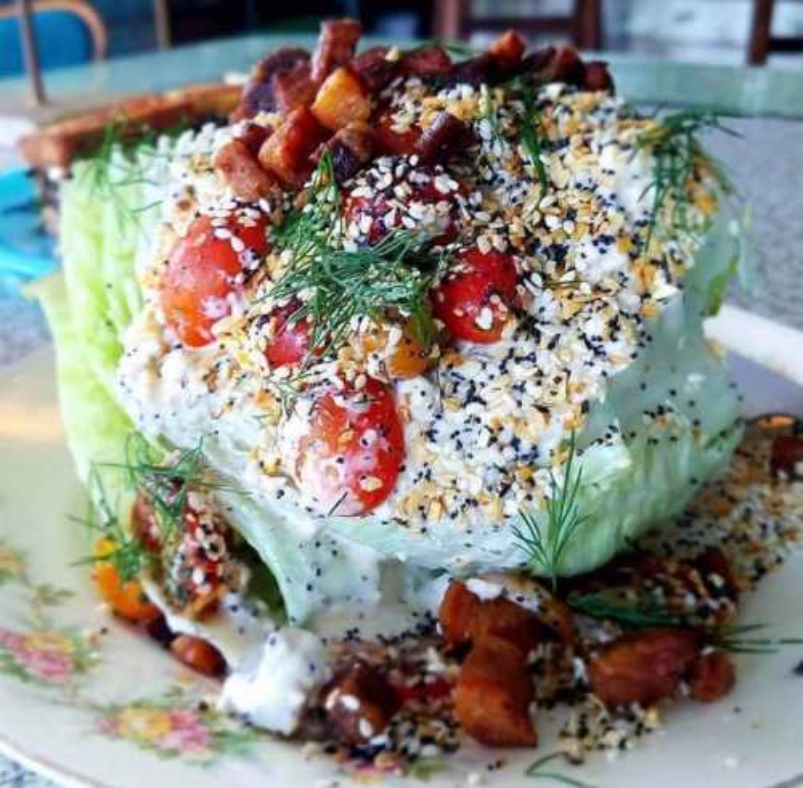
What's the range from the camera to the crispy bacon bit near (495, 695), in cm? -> 32.9 centimetres
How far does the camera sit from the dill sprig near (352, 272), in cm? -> 35.1 centimetres
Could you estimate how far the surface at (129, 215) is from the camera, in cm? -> 43.4 centimetres
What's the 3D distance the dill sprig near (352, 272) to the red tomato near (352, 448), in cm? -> 3.5 centimetres
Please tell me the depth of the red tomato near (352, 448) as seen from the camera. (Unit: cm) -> 34.4 centimetres
